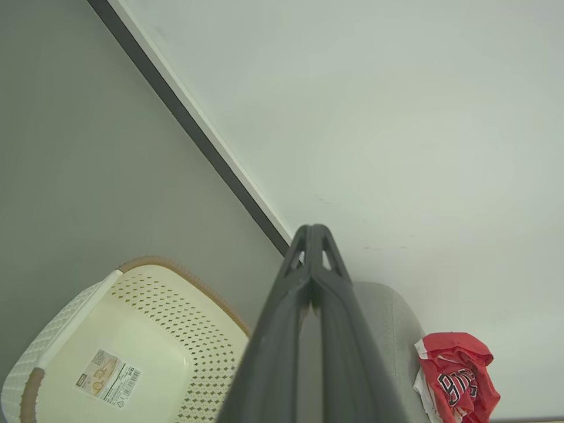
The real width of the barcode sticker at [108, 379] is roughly 7.7 cm.
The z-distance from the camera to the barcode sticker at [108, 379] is 41.4 cm.
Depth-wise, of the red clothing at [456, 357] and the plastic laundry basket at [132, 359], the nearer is the plastic laundry basket.
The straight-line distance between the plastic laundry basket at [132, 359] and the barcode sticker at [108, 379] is 4.2 cm.
